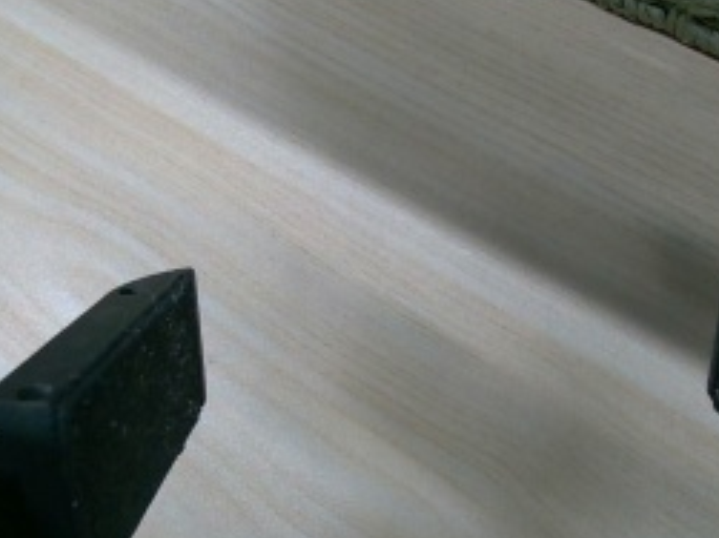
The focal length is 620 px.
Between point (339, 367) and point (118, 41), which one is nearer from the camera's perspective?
point (339, 367)

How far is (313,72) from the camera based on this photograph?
0.147 metres

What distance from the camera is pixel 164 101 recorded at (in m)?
0.152

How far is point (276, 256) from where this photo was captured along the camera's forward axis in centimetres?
14.1

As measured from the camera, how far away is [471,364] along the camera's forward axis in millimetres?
130

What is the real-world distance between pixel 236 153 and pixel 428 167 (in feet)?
0.147

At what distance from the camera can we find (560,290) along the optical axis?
129 mm

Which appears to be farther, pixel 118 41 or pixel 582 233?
pixel 118 41

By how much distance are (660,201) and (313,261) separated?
7.6 centimetres

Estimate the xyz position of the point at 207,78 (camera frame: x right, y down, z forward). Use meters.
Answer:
(-0.036, -0.046, 0.151)

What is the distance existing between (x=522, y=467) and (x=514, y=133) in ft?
0.235

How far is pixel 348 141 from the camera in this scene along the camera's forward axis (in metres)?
0.142

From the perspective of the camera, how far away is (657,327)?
0.124m

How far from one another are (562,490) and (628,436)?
17 mm

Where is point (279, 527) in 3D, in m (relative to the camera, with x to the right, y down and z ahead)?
(-0.016, 0.054, 0.131)

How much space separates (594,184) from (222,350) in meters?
0.089

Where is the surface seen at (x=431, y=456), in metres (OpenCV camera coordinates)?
(0.015, 0.039, 0.128)

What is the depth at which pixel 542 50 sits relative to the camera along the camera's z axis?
0.138 m

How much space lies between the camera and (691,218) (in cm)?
12.6

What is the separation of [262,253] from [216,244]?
0.011 meters
